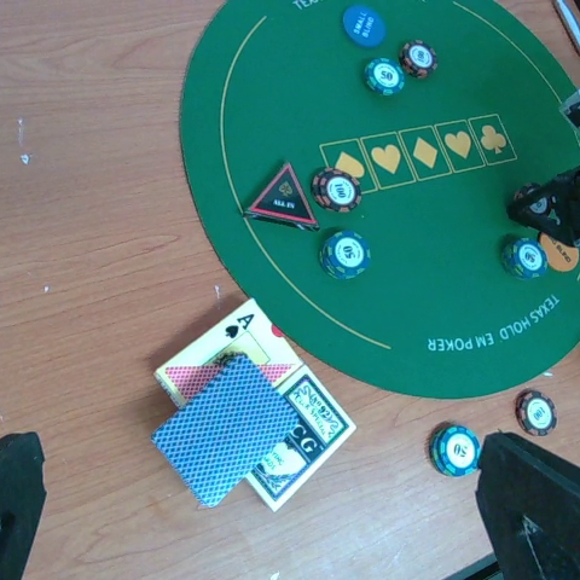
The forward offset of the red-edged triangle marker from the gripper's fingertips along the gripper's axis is 12.9 in.
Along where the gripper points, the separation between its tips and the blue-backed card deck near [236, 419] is 7.4 in.
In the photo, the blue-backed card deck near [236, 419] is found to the left of the gripper.
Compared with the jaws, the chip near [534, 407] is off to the right.
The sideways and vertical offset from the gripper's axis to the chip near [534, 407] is 9.9 in right and 8.1 in down.
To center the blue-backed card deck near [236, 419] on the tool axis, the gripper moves 0.7 in left and 5.7 in down.
